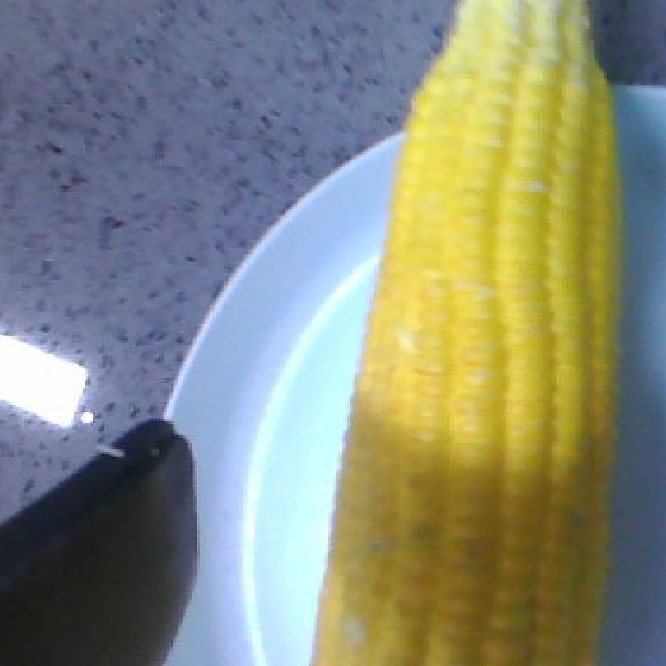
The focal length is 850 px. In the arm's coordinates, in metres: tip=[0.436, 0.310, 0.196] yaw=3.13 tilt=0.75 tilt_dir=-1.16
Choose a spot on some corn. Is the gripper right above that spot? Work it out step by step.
Corn: at (468, 556)
Where the gripper would land: (508, 480)
Gap right in the image ≈ -0.007 m
Gap up in the image ≈ -0.010 m
Image right, in the arm's axes = (cos(yaw), sin(yaw)) = (cos(3.13), sin(3.13)) = (-1.000, 0.012)
Image up, in the arm's axes = (-sin(yaw), cos(yaw)) = (-0.012, -1.000)
Move = gap right × image right + gap up × image up = -0.007 × (-1.000, 0.012) + (-0.010) × (-0.012, -1.000) = (0.007, 0.010) m
Goal = tip + move = (0.436, 0.310) + (0.007, 0.010) = (0.443, 0.320) m
Distance to move = √(0.007² + 0.010²) = 0.012 m
Lined up (within 0.02 m)? 0.012 < 0.02, so yes
